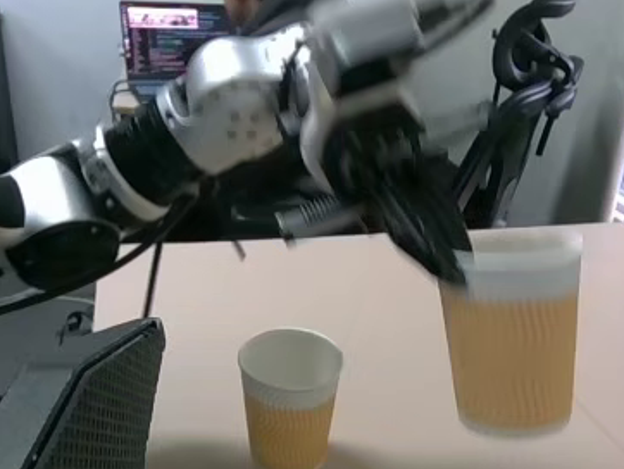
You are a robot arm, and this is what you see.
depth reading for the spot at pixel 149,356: 9.6 cm
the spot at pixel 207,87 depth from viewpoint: 37.1 cm
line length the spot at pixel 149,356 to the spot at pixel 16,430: 2.9 cm
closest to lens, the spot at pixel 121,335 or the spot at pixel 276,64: the spot at pixel 121,335
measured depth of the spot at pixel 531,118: 110.0 cm
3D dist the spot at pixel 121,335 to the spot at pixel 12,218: 33.5 cm
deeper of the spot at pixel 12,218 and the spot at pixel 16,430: the spot at pixel 12,218
